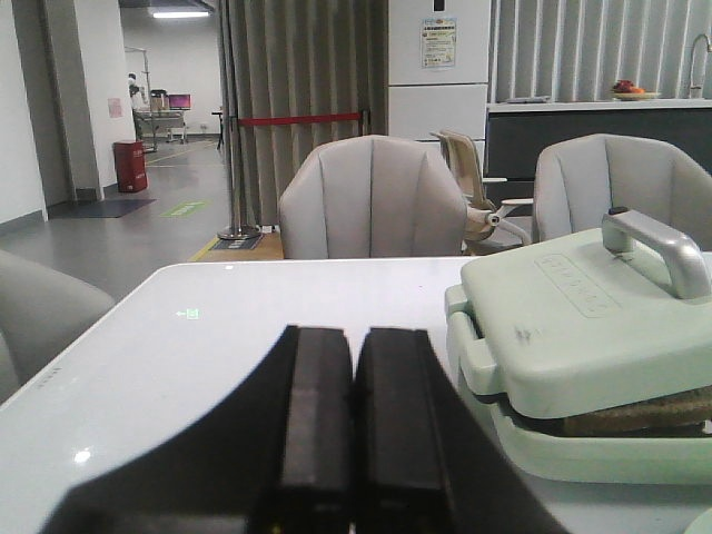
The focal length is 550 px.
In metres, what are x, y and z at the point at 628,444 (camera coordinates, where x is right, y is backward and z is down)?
(0.172, -0.352, 0.127)

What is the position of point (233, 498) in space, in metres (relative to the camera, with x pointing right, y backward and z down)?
(-0.015, -0.068, 0.031)

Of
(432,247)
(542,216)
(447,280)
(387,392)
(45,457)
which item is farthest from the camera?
(432,247)

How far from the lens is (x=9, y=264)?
716mm

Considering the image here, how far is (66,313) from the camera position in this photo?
731 millimetres

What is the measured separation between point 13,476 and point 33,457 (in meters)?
0.023

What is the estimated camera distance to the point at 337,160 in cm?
148.7

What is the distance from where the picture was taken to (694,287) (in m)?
0.379

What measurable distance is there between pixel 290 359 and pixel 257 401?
0.61 inches

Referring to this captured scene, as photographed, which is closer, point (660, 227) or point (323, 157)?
point (660, 227)

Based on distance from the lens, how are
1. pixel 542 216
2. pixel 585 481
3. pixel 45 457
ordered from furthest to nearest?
1. pixel 542 216
2. pixel 45 457
3. pixel 585 481

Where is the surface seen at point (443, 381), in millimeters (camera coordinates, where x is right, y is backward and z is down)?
(16, -102, 25)

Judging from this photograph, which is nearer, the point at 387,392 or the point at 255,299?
the point at 387,392

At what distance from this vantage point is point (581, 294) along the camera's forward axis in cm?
43.2

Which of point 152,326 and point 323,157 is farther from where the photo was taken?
point 323,157

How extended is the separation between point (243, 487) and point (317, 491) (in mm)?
11

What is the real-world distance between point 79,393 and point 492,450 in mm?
560

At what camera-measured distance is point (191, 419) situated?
0.495 m

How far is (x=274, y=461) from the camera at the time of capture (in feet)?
0.252

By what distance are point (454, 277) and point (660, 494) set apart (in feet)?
1.581

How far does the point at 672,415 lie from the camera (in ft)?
1.161

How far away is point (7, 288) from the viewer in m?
0.697

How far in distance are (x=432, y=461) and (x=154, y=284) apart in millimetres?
837
